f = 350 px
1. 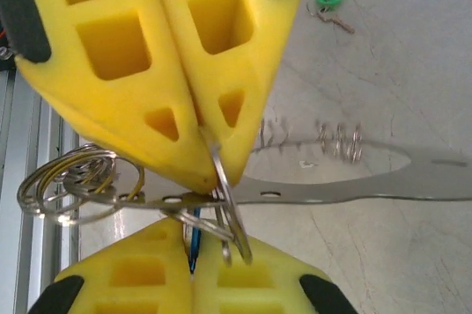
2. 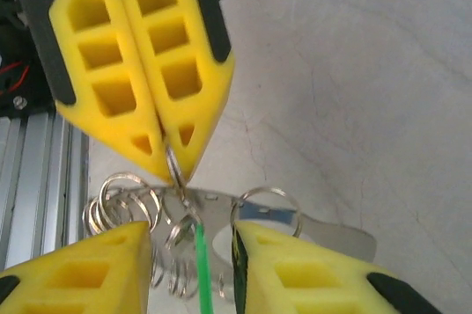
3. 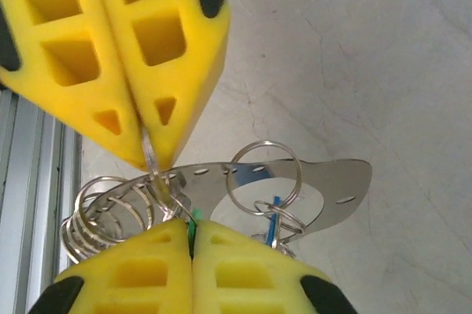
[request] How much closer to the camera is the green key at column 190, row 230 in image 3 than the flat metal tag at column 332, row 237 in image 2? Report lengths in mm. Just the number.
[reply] 174
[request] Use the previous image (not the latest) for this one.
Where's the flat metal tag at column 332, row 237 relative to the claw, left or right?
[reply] right
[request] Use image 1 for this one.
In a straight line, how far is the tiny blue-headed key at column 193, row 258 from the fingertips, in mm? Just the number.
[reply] 23
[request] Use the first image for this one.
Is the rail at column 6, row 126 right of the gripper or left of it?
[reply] left
